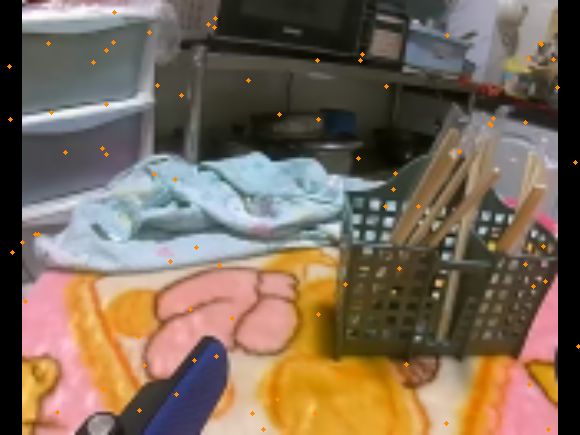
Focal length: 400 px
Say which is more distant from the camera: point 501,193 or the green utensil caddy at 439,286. point 501,193
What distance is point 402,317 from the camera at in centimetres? 29.7 cm
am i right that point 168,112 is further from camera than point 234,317 yes
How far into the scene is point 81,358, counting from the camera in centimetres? 28.4 cm
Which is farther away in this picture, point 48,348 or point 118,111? point 118,111
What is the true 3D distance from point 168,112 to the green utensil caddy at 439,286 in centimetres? 95.8 cm
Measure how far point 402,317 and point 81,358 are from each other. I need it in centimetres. 26.6 cm
